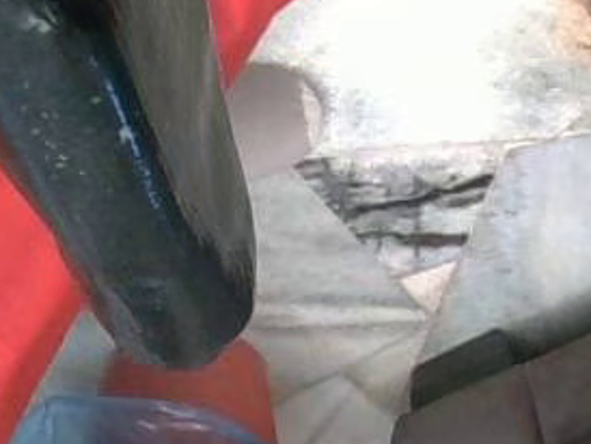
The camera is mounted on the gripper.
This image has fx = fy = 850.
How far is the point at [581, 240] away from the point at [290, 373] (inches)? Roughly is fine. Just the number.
15
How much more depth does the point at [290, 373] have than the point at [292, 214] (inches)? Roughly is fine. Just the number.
6
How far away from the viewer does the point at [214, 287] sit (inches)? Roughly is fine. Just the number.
3
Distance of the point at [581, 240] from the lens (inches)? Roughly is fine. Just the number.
36
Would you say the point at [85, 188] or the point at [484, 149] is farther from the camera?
point at [484, 149]
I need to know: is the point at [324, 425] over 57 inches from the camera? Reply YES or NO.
NO
